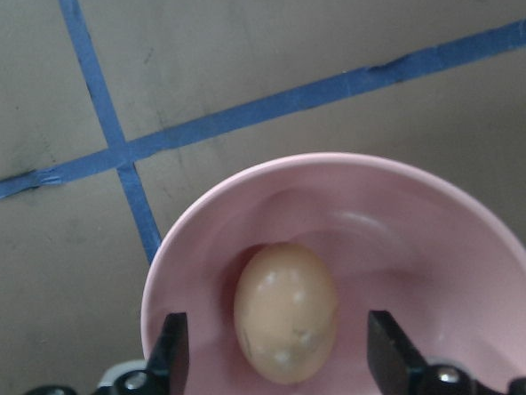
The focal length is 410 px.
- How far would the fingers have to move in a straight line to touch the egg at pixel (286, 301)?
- It measures 1.3 cm.
